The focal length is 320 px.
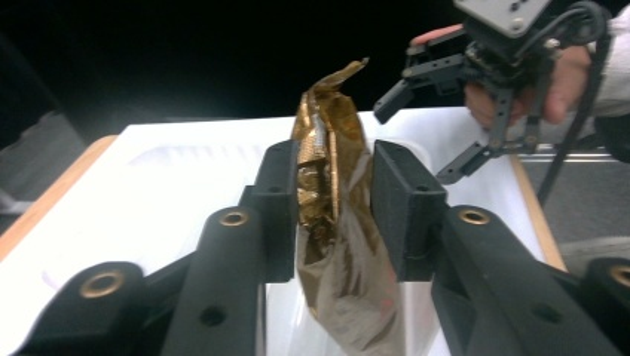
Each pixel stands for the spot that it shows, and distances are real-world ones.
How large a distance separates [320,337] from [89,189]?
35.4 centimetres

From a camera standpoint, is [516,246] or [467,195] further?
[467,195]

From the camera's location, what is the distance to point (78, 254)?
0.328 meters

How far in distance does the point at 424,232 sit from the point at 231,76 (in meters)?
1.198

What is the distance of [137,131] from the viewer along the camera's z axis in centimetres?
48.3

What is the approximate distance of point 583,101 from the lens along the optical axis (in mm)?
271

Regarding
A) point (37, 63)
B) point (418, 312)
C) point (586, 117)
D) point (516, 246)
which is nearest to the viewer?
point (516, 246)

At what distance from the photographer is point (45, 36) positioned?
3.429 ft

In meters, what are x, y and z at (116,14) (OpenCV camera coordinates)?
(-0.675, -0.560, 1.087)

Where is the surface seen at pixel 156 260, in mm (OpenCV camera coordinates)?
(-151, 78, 306)

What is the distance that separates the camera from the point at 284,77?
1.100 m

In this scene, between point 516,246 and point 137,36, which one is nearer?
point 516,246

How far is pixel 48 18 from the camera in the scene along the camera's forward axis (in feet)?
3.381

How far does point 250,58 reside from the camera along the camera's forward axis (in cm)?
109.1

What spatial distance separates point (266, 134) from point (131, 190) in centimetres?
18.0

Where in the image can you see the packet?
(327, 149)

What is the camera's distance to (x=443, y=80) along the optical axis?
279 mm

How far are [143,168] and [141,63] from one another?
3.293 feet

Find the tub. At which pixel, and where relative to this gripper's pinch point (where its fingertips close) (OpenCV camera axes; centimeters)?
(186,159), offset (-17.7, -2.6, 30.7)
